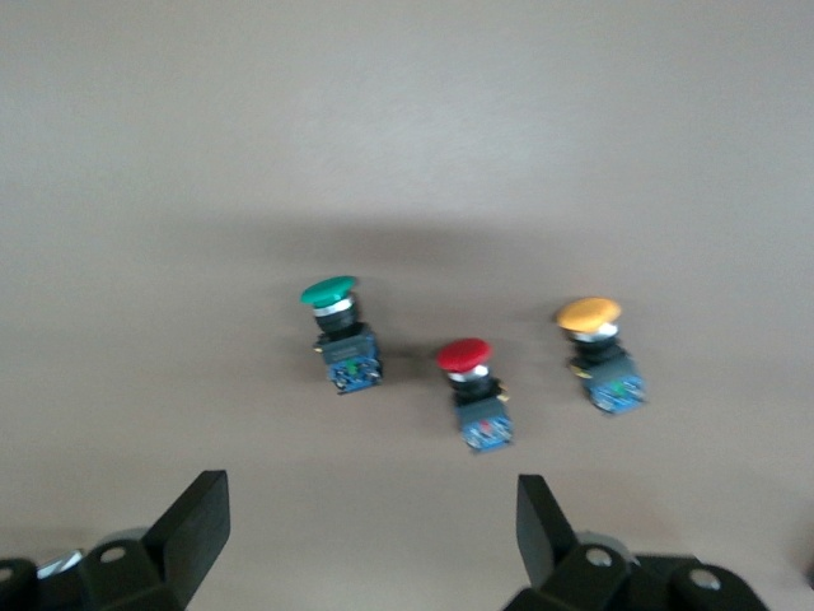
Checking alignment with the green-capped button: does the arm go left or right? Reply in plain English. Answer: Left, that's it.
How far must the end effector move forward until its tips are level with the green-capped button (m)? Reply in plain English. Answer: 0.179 meters or so.
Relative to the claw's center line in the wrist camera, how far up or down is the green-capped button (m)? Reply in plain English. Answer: I'd say 0.050 meters up.
